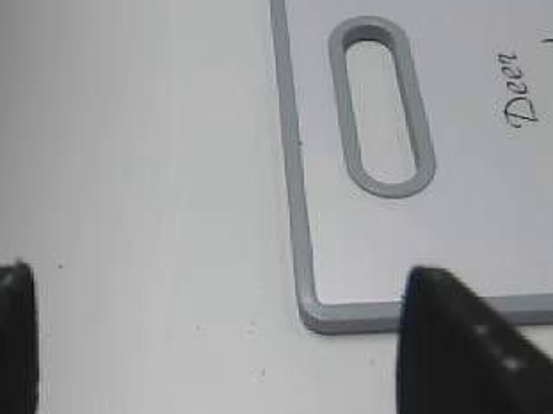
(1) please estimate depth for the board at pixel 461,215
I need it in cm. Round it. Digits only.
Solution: 39
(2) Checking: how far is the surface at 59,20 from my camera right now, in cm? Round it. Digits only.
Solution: 46
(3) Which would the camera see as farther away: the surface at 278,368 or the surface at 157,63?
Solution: surface at 157,63
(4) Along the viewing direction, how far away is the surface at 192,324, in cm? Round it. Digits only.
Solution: 37
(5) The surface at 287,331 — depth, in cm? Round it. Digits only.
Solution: 37
